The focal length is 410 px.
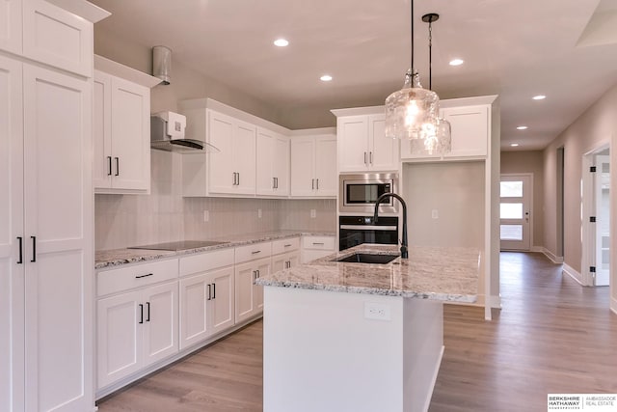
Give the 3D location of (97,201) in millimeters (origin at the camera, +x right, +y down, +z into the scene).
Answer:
(-1607, -37, 3154)

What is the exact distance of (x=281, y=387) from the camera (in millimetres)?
2002

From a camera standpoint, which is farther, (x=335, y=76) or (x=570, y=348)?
(x=335, y=76)

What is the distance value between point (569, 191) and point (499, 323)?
424 centimetres

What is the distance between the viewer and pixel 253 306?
424 centimetres

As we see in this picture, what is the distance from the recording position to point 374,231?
482cm

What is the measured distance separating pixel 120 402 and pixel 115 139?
176cm

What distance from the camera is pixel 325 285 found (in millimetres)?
1854

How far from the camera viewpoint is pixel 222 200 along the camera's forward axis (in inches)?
182

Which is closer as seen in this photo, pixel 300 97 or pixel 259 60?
pixel 259 60

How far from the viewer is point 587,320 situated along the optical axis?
4.41 meters

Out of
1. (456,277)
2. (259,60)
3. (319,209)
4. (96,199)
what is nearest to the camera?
(456,277)

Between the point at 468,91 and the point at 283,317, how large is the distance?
13.4 feet

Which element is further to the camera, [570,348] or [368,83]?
[368,83]

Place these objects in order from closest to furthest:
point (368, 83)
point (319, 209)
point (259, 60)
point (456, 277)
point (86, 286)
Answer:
point (456, 277)
point (86, 286)
point (259, 60)
point (368, 83)
point (319, 209)

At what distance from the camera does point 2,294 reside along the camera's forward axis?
6.44ft

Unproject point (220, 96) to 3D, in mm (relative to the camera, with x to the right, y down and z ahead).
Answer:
(-997, -1243, 4676)

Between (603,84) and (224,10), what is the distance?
14.5ft

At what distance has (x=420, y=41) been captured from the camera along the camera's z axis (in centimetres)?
348

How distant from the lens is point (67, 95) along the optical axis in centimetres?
227

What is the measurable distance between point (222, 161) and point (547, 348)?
3.40m

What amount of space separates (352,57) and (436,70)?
984mm

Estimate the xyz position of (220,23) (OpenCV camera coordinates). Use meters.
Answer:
(-0.68, -1.41, 3.19)
